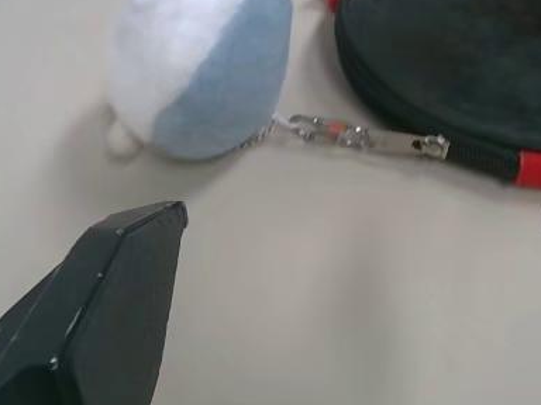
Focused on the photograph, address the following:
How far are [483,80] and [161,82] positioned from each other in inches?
4.92

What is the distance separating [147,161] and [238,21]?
0.237 feet

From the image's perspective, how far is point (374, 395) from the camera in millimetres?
161

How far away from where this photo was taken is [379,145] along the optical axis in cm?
21.5

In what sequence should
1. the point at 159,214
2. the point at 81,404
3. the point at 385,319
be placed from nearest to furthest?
the point at 81,404
the point at 159,214
the point at 385,319

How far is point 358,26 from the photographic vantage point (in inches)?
9.40

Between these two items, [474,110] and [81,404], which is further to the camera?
[474,110]

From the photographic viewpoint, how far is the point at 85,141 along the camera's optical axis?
0.230 m

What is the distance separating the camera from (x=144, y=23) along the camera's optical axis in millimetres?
178

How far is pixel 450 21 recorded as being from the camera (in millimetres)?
237

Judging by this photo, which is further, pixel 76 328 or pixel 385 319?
pixel 385 319

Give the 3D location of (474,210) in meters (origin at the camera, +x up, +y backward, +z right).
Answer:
(-0.003, -0.196, 0.074)

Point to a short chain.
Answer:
(352, 132)

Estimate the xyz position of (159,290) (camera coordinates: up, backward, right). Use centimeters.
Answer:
(-1.4, -9.0, -1.7)

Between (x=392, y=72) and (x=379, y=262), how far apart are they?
81 millimetres

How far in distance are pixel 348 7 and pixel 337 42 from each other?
0.020 metres

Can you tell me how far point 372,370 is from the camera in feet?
0.542

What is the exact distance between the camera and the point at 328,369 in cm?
16.7
